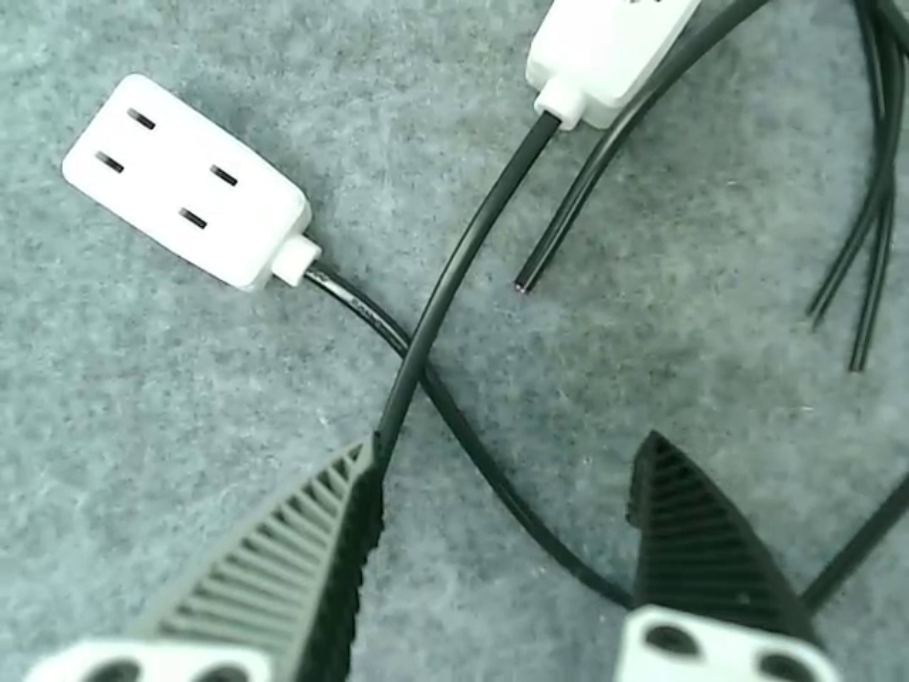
To grasp the twin socket, the gripper must open about 2.5 centimetres.
The depth at the twin socket is 12.3 centimetres.
